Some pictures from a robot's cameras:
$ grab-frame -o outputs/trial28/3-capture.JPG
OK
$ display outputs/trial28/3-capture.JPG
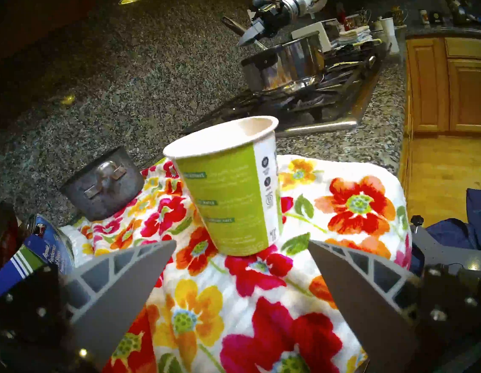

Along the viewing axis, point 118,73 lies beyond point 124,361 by 414 millimeters.
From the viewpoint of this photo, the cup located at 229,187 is 130 millimeters away.
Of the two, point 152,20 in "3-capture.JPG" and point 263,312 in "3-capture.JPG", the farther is point 152,20 in "3-capture.JPG".
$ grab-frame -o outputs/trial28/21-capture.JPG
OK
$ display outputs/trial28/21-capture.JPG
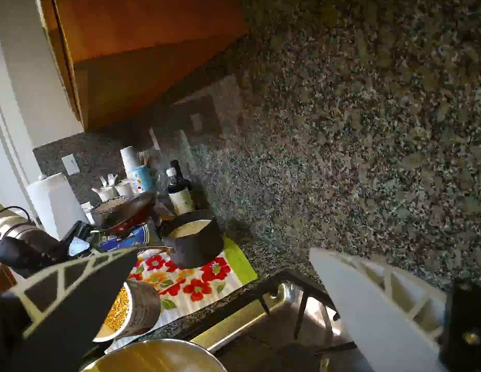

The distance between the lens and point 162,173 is 1231 millimeters.
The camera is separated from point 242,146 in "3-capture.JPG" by 119 millimeters.
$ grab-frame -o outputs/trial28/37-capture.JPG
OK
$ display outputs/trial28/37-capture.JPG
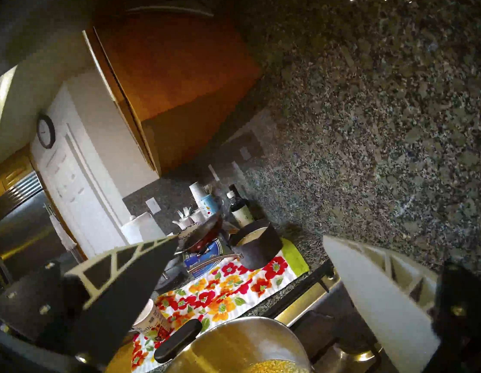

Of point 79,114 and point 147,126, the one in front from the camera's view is point 147,126.
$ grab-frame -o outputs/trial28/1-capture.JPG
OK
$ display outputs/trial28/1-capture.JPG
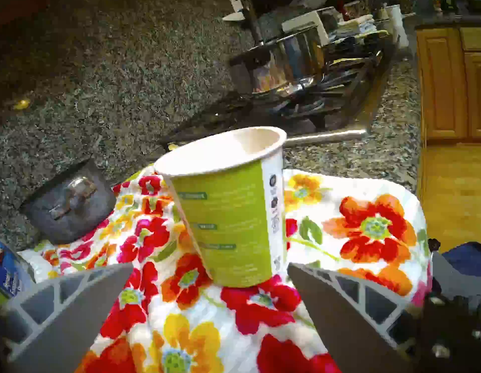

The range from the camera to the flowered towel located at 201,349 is 142 millimeters.
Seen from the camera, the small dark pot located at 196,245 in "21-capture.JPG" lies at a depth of 582 millimeters.
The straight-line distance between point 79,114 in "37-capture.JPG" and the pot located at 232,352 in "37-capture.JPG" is 1843 millimeters.
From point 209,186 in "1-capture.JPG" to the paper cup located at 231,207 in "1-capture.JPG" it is 18 millimeters.
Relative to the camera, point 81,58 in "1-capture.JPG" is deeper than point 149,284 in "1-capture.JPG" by 316 millimeters.
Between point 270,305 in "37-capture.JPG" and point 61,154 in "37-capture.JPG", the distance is 2066 millimeters.
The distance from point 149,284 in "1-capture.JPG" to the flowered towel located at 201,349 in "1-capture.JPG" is 90 millimeters.
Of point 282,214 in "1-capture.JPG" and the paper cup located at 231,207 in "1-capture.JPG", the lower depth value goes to the paper cup located at 231,207 in "1-capture.JPG".
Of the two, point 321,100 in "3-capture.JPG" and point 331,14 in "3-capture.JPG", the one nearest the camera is point 321,100 in "3-capture.JPG".
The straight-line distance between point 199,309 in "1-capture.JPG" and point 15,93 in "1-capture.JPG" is 597 millimeters.
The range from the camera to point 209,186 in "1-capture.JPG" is 127 millimeters.
